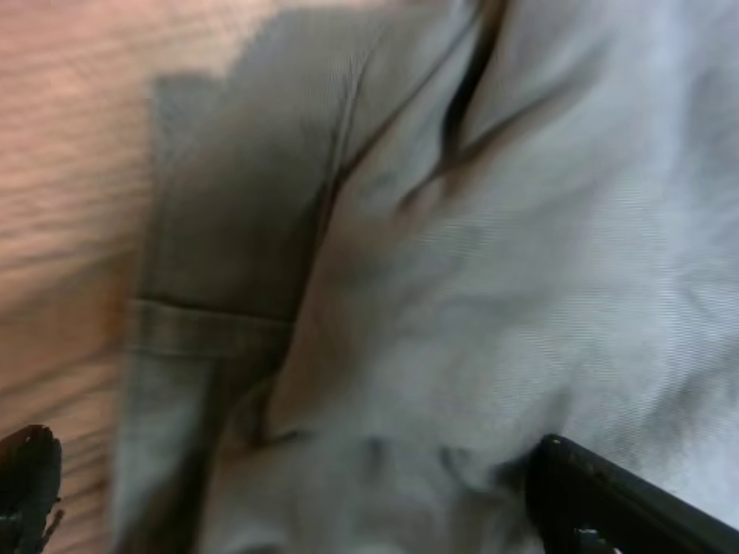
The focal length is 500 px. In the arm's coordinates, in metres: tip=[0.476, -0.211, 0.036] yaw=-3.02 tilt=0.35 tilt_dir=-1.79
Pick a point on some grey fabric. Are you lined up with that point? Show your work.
Grey fabric: pixel (467, 268)
Spot straight below the gripper: (281, 402)
Offset right in the image ≈ 0.047 m
Offset up in the image ≈ 0.033 m
Image right, in the arm's axes = (cos(yaw), sin(yaw)) = (cos(-3.02), sin(-3.02)) = (-0.993, -0.121)
Image up, in the arm's axes = (-sin(yaw), cos(yaw)) = (0.121, -0.993)
Move = offset right × image right + offset up × image up = 0.047 × (-0.993, -0.121) + 0.033 × (0.121, -0.993) = (-0.043, -0.038) m
New position = tip + move = (0.476, -0.211) + (-0.043, -0.038) = (0.433, -0.249) m
Length of the move = √((-0.043)² + (-0.038)²) = 0.057 m
Lined up (within 0.02 m)? 0.057 ≥ 0.02, so no
